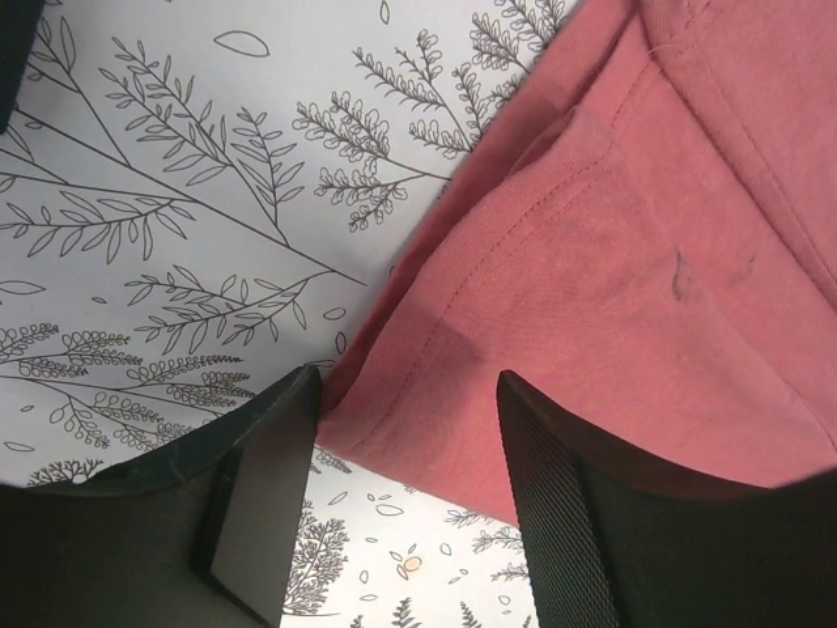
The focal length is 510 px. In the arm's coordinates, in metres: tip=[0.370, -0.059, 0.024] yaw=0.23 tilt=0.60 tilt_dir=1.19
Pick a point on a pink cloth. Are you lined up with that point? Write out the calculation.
Pink cloth: at (629, 251)
Where the gripper would land if lowered straight down: (403, 380)
Error right in the image ≈ 0.072 m
Error up in the image ≈ 0.034 m
Image right, in the arm's axes = (cos(yaw), sin(yaw)) = (cos(0.23), sin(0.23)) = (0.974, 0.228)
Image up, in the arm's axes = (-sin(yaw), cos(yaw)) = (-0.228, 0.974)
Move = error right × image right + error up × image up = 0.072 × (0.974, 0.228) + 0.034 × (-0.228, 0.974) = (0.062, 0.050) m
New position = tip + move = (0.370, -0.059) + (0.062, 0.050) = (0.432, -0.009) m
Length of the move = √(0.062² + 0.050²) = 0.080 m
Lined up (within 0.02 m)? 0.080 ≥ 0.02, so no
